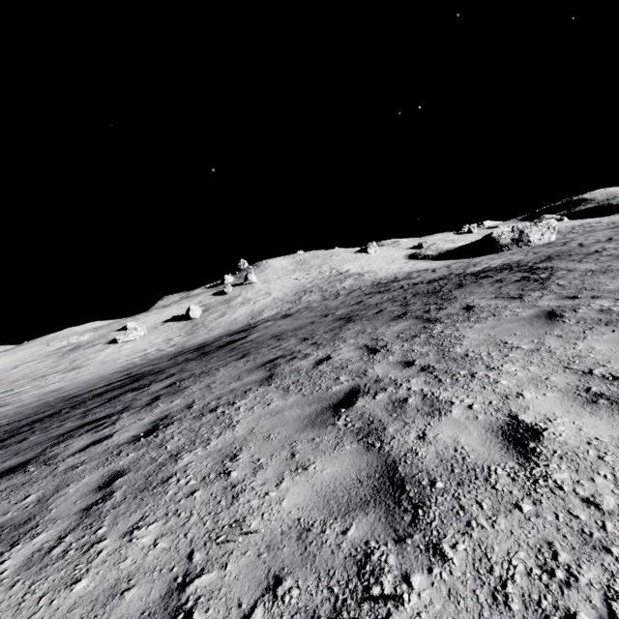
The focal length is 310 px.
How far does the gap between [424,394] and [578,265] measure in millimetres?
9380

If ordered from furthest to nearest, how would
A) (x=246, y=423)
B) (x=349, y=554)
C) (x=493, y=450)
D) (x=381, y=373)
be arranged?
(x=381, y=373) → (x=246, y=423) → (x=493, y=450) → (x=349, y=554)

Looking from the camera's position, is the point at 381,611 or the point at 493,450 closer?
the point at 381,611

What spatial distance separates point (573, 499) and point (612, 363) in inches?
93.2

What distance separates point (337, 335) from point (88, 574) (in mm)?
7366

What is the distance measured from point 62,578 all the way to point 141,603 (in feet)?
2.69

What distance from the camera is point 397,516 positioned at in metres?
2.03

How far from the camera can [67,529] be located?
8.94 ft

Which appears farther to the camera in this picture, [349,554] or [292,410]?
[292,410]

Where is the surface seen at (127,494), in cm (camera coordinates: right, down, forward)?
(-179, 182, 304)

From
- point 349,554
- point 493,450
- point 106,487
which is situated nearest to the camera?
point 349,554

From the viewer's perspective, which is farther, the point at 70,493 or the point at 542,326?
the point at 542,326

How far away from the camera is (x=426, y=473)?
236 cm

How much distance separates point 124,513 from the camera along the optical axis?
276 cm

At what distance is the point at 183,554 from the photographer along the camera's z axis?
2141mm

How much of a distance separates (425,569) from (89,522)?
284 cm

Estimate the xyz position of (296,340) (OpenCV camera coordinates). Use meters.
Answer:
(-0.44, 1.05, 10.34)

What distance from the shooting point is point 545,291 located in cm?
735

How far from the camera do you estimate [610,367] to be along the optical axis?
3.31 meters

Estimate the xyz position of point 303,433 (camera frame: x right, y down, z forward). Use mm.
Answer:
(-69, 1366, 3402)

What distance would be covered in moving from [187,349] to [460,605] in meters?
27.3

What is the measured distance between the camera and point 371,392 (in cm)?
406

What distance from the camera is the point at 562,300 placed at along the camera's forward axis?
244 inches
